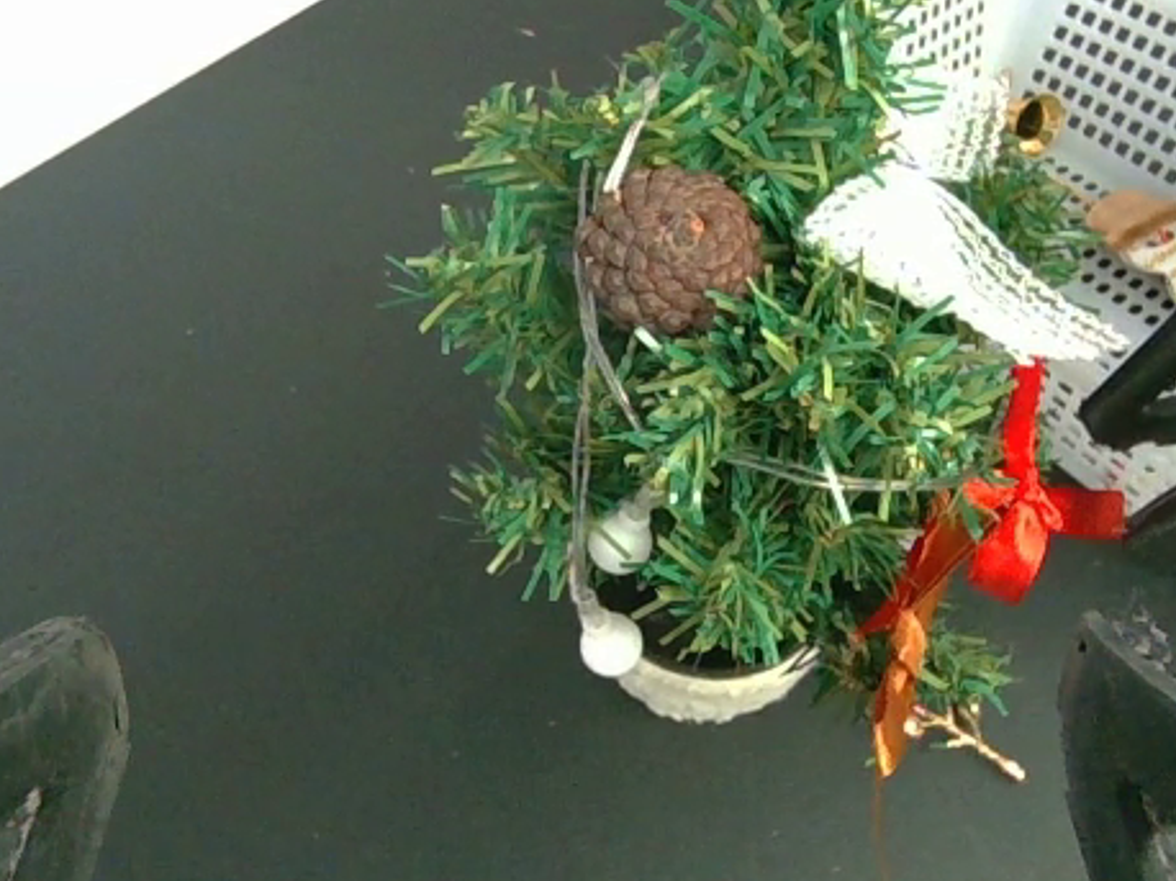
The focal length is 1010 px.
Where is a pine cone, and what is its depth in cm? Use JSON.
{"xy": [671, 245], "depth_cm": 20.8}
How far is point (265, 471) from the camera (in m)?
0.474
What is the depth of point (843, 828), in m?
0.374
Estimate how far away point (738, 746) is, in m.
0.393
